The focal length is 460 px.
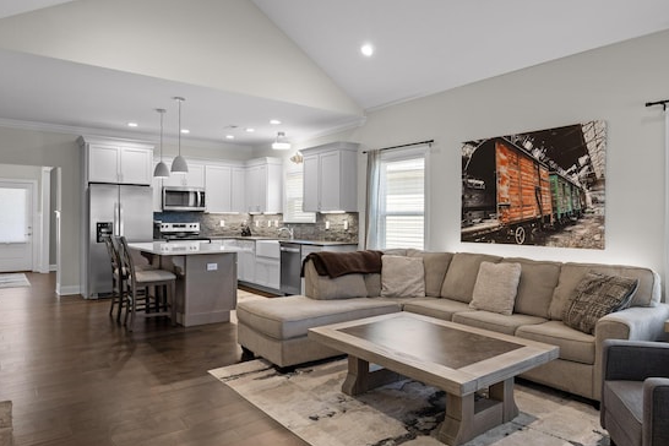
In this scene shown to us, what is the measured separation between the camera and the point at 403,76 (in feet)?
18.2

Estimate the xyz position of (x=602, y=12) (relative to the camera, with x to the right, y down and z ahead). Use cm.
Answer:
(222, -174, 376)

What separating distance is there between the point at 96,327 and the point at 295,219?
3.73 metres

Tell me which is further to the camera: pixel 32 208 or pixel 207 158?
pixel 32 208

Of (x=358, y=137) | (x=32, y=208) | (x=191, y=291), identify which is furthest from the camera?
(x=32, y=208)

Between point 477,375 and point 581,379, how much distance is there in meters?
1.24

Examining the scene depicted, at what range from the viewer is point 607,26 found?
384 cm

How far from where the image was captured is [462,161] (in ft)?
17.3

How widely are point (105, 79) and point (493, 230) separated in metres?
4.41

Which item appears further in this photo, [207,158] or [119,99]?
[207,158]

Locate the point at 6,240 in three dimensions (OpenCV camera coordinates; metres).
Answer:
(-7.56, 0.41, 10.87)

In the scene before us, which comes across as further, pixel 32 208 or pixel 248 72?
pixel 32 208

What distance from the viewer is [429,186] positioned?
5.66 m

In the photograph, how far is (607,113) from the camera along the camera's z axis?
4.00 meters

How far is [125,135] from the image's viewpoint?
799 centimetres

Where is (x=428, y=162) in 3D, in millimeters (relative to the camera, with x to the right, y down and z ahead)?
(1159, -748, 5663)

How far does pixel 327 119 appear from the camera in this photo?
676cm

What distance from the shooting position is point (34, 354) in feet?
14.2

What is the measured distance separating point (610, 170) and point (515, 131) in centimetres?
106

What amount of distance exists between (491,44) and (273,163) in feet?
15.9

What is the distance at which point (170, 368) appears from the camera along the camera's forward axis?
3986 millimetres

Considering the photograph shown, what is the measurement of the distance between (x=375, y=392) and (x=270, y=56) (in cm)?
416

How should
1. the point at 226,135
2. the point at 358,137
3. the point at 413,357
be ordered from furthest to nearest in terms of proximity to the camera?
the point at 226,135 → the point at 358,137 → the point at 413,357
